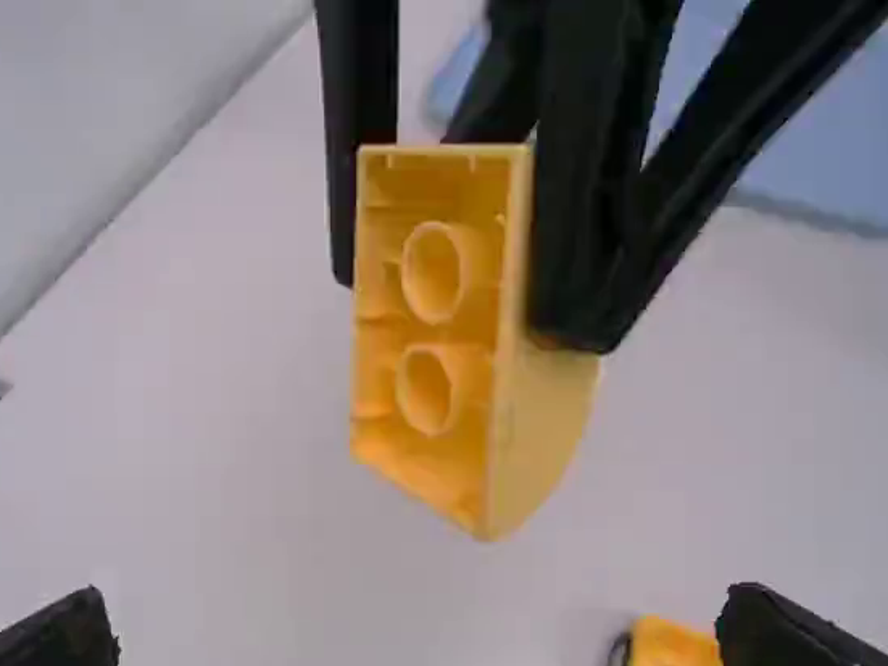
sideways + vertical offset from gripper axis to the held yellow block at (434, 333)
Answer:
Right 0.2cm, up 4.3cm.
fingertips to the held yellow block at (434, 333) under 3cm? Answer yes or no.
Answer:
No.
